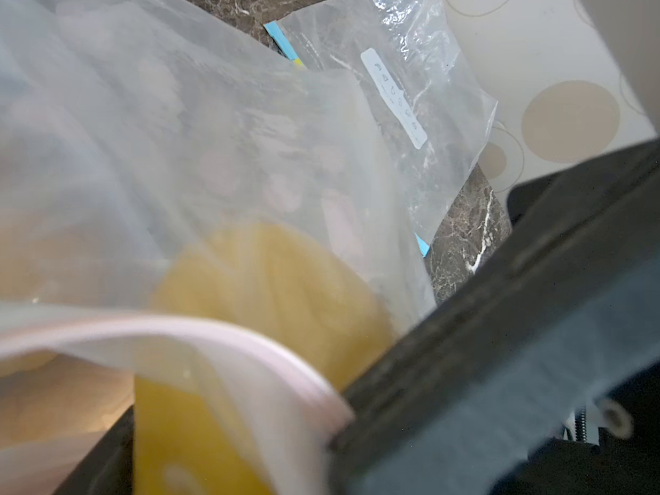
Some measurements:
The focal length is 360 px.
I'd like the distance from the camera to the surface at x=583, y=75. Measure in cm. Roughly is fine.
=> around 49 cm
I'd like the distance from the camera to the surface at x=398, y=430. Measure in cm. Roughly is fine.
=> around 4 cm
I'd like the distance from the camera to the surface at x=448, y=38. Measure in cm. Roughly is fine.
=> around 50 cm
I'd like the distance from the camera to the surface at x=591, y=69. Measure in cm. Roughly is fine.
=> around 48 cm
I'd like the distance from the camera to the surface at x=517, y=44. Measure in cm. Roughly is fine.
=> around 51 cm
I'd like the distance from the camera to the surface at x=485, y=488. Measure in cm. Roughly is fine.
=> around 4 cm
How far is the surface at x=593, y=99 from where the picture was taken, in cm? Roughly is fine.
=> around 50 cm
